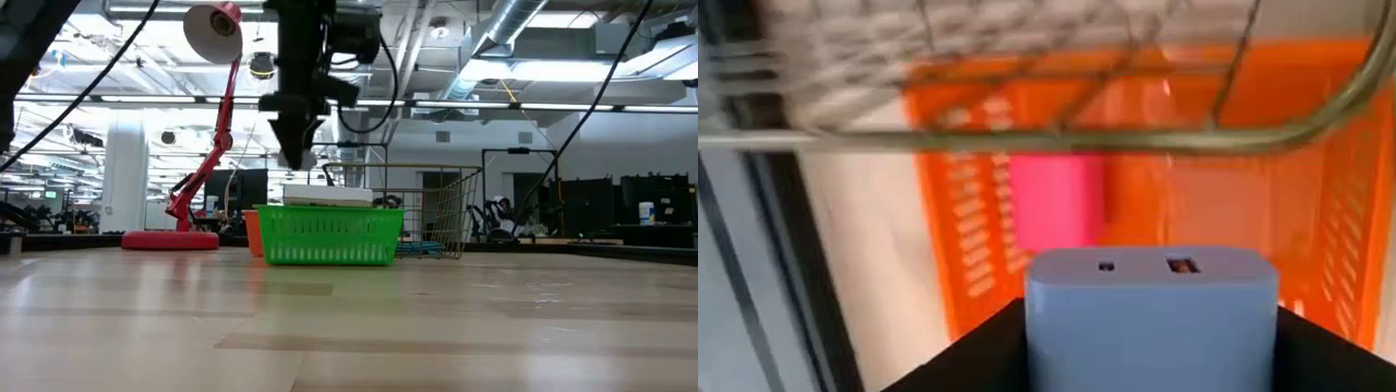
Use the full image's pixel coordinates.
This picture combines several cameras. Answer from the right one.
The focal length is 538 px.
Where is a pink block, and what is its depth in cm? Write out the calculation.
Position in the image: (1047, 202)
Opposite edges: (1011, 204), (1105, 204)
Span in pixels = 1105 - 1011 = 94 px
Physical span ~ 3.8 cm
Depth = focal length * physical span / span in pixels = 538 * 3.8 / 94 = 21.7 cm
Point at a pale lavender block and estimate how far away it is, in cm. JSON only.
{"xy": [1150, 369], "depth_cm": 8.2}
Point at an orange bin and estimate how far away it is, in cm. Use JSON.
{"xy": [1320, 194], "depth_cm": 20.6}
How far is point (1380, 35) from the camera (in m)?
0.07
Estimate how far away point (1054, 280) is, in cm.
8.3
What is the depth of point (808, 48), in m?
0.26
